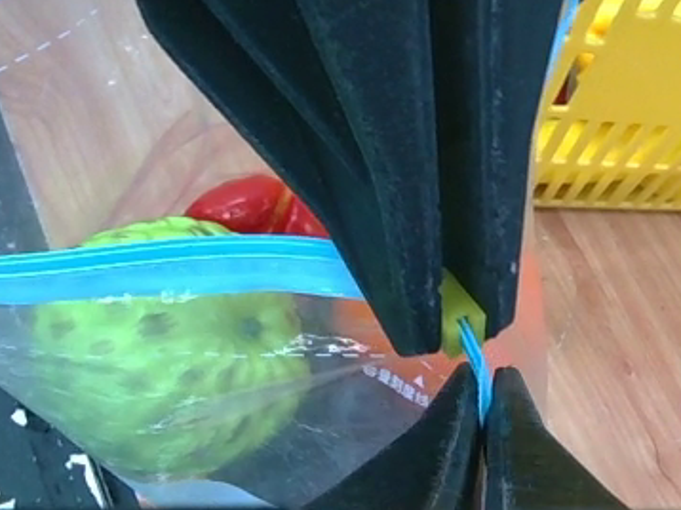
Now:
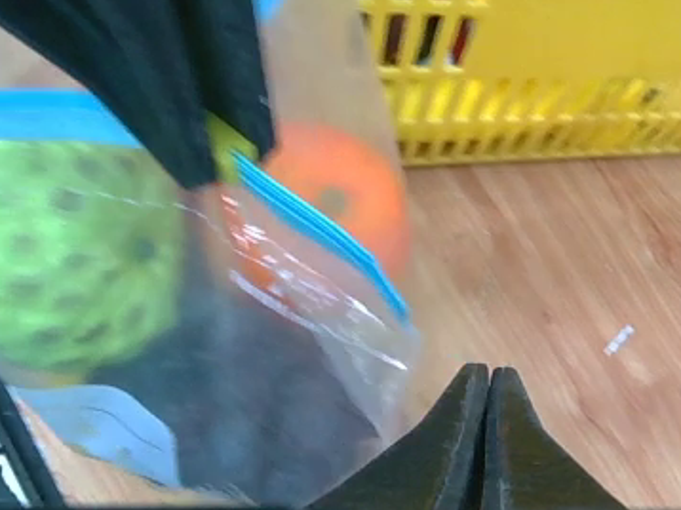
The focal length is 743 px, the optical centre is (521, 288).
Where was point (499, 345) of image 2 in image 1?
[576, 391]
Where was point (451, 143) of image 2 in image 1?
[544, 185]
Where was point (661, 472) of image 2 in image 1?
out of view
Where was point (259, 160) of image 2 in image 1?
moved
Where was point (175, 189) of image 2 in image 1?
moved
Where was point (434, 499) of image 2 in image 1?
on the gripper
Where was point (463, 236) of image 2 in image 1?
[547, 279]
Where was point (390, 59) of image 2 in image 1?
hidden
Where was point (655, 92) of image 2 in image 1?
out of view
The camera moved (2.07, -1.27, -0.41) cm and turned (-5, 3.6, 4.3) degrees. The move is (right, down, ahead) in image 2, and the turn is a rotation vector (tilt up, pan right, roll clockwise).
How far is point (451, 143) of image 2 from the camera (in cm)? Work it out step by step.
Same point in image 1: (544, 185)
Lens distortion: small
With the camera's turn undone = (544, 185) rotated by (5, -3.6, -4.3) degrees = (487, 118)
Parallax in x = 487 − 451 = 36 px
Pixels from centre = 487 − 521 = -34 px
Depth = (focal length × move right − pixels from centre × move ahead) ÷ parallax = (743 × 2.07 − (-34) × (-0.41)) ÷ 36 = (1538.01 − 13.94) ÷ 36 = 1524.07 ÷ 36 = 42.3 cm
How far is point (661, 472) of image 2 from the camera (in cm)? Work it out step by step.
Same point in image 1: out of view, so can't triangulate
Estimated depth ≈ 43.5 cm
